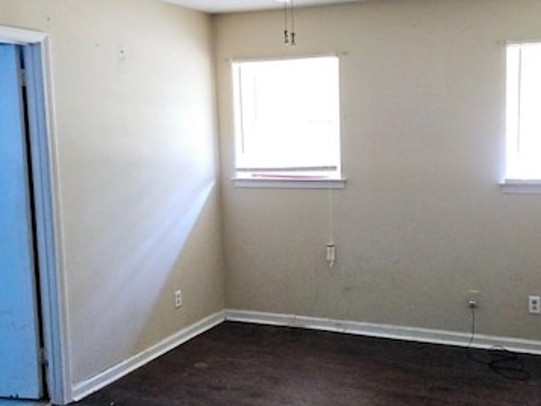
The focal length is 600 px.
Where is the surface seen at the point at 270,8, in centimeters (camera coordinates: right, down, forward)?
(1, -147, 455)

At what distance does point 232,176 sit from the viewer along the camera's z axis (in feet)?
16.2

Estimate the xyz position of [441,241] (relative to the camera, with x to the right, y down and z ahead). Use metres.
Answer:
(1.21, 0.27, 4.15)

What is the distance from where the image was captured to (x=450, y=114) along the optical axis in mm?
4013

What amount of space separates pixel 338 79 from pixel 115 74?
5.06 feet

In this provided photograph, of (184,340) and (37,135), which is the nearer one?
(37,135)

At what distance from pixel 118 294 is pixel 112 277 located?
5.0 inches

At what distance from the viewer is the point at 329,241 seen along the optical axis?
15.0 ft

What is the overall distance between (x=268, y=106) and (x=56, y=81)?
170 centimetres

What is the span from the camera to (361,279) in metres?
4.49

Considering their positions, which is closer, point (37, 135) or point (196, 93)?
point (37, 135)

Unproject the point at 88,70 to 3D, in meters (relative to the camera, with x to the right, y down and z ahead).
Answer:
(-1.07, -0.79, 3.72)

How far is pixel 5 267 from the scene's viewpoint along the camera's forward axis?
3.62 metres

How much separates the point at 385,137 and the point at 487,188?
81 cm

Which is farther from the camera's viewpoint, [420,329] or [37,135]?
[420,329]

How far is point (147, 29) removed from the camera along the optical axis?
4.16 m

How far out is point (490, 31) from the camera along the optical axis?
12.5ft

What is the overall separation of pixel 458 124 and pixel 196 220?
209cm

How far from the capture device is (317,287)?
184 inches

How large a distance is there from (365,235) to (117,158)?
1818 mm

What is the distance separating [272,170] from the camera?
15.6 feet
